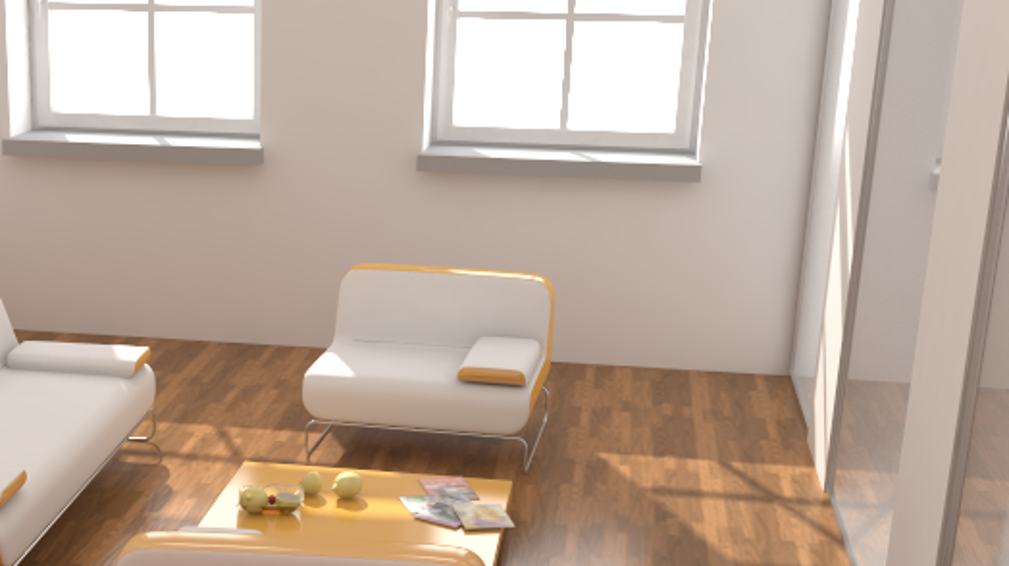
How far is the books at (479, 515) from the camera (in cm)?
583.0
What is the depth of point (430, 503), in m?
5.971
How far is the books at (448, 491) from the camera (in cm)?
612.6
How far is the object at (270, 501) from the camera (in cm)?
590.6
